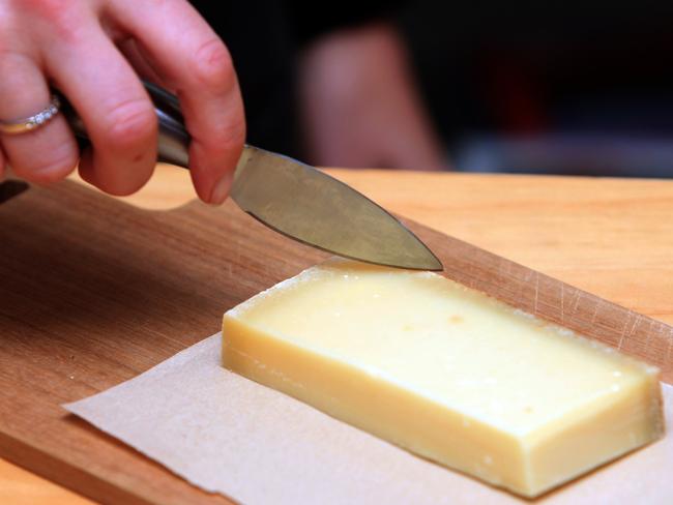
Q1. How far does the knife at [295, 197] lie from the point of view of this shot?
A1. As far as I can tell, the knife at [295, 197] is 61.2 cm from the camera.

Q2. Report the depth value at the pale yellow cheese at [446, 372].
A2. The range from the camera to the pale yellow cheese at [446, 372] is 55.4 cm.

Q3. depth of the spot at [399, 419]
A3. The depth of the spot at [399, 419] is 55.3 cm.

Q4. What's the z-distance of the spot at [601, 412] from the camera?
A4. Along the camera's viewing axis, the spot at [601, 412] is 53.8 cm out.

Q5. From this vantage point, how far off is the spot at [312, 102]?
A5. The distance from the camera to the spot at [312, 102] is 88.4 cm.

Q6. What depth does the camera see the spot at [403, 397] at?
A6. The spot at [403, 397] has a depth from the camera of 55.2 cm.

